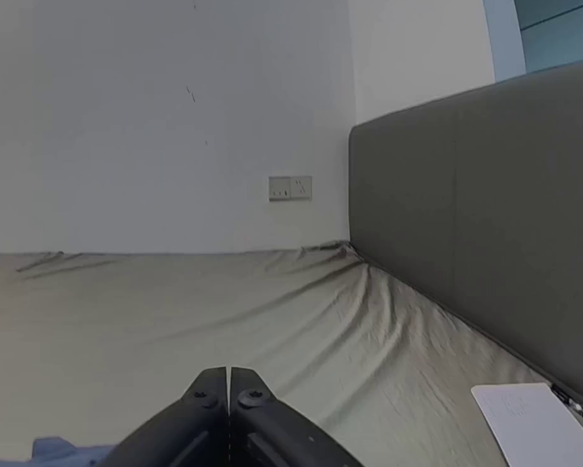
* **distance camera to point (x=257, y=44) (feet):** 4.4
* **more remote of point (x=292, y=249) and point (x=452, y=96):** point (x=292, y=249)
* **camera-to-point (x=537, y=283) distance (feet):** 1.7
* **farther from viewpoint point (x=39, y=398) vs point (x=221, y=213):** point (x=221, y=213)
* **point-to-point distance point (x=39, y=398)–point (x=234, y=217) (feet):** 3.5
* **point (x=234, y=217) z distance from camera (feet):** 4.7
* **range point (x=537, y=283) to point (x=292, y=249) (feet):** 3.5
